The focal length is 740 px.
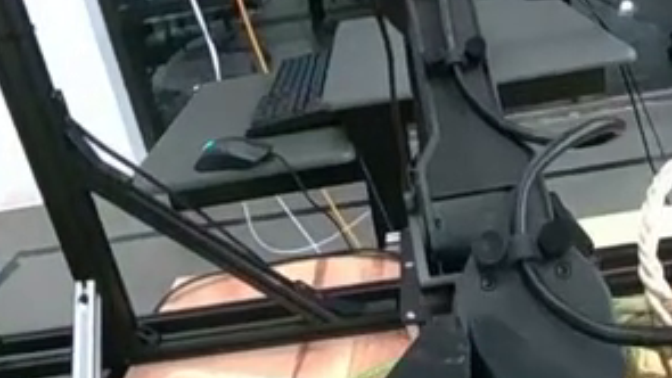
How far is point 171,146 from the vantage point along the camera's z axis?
1254 millimetres

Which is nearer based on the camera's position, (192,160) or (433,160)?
(433,160)

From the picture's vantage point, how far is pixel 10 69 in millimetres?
693

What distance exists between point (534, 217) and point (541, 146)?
0.145 ft

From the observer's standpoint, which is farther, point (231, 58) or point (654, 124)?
point (231, 58)

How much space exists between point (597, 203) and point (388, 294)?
204.6cm

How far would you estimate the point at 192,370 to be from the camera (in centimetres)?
77.5

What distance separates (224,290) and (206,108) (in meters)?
0.62

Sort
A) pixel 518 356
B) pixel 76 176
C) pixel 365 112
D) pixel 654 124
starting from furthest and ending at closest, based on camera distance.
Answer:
pixel 654 124 > pixel 365 112 > pixel 76 176 > pixel 518 356

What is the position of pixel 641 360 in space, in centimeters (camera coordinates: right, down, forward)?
(17.1, 9.6, 39.6)

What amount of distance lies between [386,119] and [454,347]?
0.97m

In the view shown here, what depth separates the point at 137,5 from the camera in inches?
147.08

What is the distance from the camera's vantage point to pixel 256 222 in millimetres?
3033

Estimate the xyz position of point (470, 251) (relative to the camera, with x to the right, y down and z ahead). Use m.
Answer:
(0.062, 0.029, 0.337)

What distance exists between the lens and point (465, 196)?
14.05 inches

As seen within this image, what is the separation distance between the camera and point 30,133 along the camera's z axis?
71.4cm

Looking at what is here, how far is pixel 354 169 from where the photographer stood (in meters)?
1.09

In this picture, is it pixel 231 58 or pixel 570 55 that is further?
pixel 231 58

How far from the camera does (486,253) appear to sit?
327 millimetres

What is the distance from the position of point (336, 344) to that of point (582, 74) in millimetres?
550

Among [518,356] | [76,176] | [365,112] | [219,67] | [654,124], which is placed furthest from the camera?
[219,67]

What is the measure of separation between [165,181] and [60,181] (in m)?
0.38

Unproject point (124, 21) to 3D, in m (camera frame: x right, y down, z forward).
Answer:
(-1.024, -0.816, 3.766)
